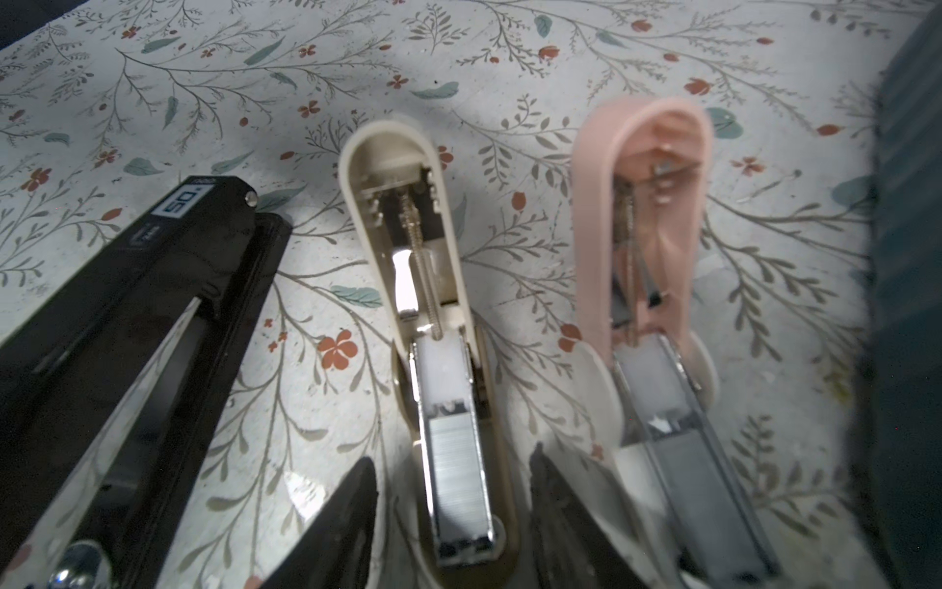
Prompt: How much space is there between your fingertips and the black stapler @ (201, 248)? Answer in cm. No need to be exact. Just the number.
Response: 11

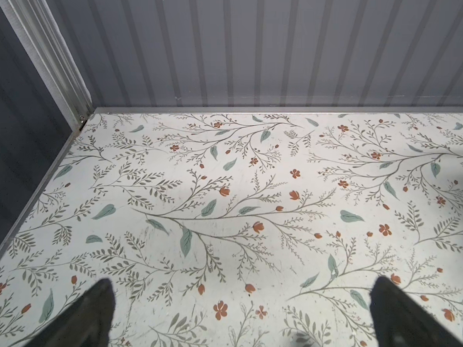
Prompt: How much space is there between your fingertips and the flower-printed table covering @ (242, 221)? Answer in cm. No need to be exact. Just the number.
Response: 27

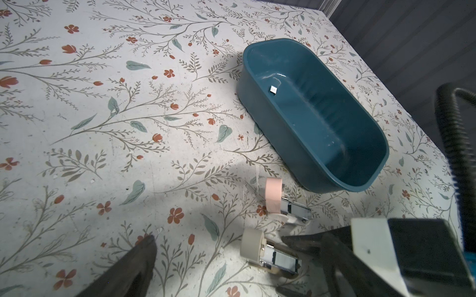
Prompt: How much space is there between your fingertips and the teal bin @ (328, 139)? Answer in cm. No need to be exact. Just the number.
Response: 29

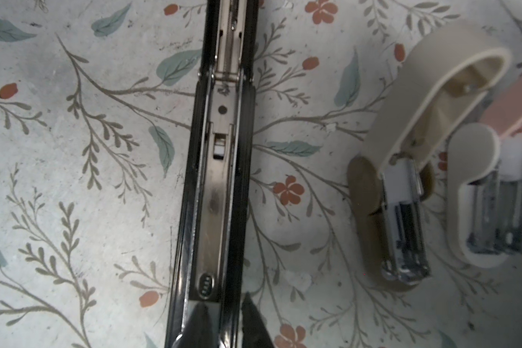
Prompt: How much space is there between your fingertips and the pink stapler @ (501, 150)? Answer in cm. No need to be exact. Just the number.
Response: 14

